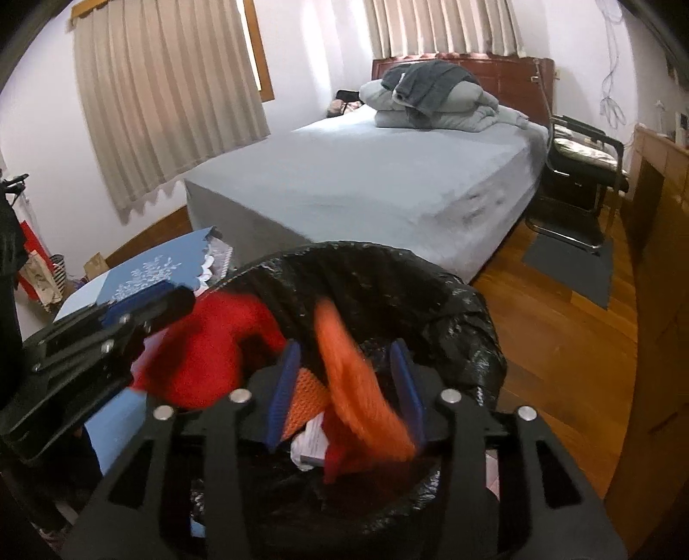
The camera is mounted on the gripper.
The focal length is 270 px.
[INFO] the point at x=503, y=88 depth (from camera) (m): 1.30
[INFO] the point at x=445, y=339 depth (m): 0.21
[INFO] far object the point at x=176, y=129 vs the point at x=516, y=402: point at x=176, y=129
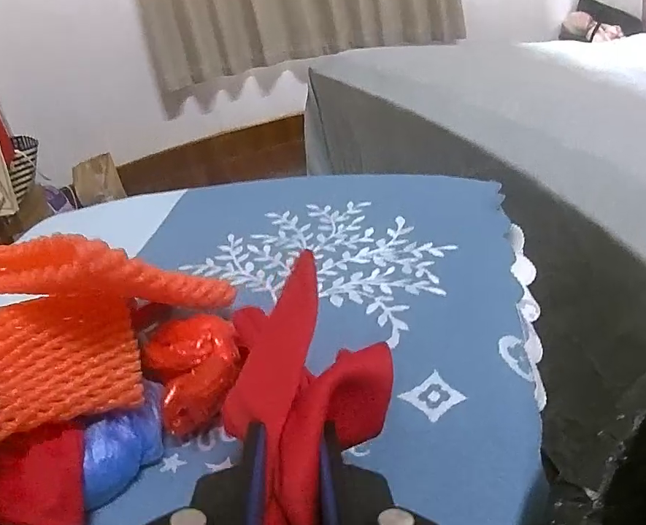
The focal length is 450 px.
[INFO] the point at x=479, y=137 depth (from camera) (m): 0.71
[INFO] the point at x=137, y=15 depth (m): 1.68
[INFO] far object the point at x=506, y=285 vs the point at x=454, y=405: point at x=506, y=285
